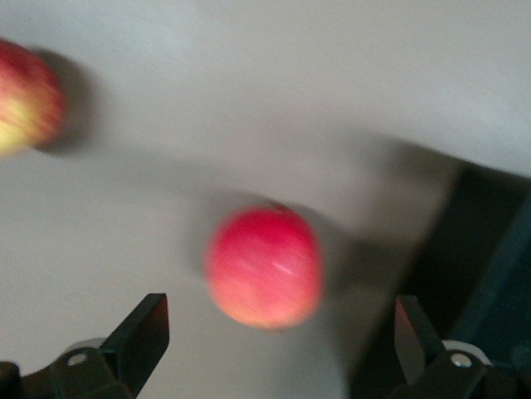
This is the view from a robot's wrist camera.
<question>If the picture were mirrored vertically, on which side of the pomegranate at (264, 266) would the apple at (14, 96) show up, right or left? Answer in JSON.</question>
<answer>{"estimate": "left"}</answer>
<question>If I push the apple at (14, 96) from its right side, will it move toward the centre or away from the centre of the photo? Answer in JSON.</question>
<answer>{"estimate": "away from the centre"}</answer>
